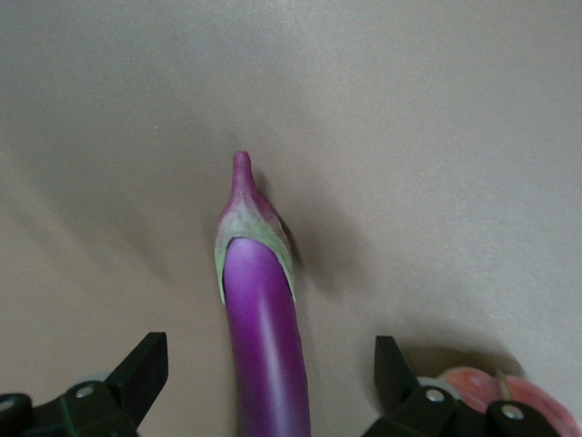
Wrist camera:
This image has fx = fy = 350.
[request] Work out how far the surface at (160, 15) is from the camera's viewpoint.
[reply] Somewhere near 17.7 centimetres.
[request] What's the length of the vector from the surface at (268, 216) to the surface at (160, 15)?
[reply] Looks like 11.7 centimetres.
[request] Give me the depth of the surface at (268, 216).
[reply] It's roughly 16.4 centimetres from the lens.
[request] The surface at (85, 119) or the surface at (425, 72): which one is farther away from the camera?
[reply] I think the surface at (85, 119).
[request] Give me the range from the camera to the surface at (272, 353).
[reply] 16.5 centimetres.
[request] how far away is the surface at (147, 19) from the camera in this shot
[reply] 17.9 centimetres, roughly.
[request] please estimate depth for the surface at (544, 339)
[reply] Approximately 18.6 centimetres.
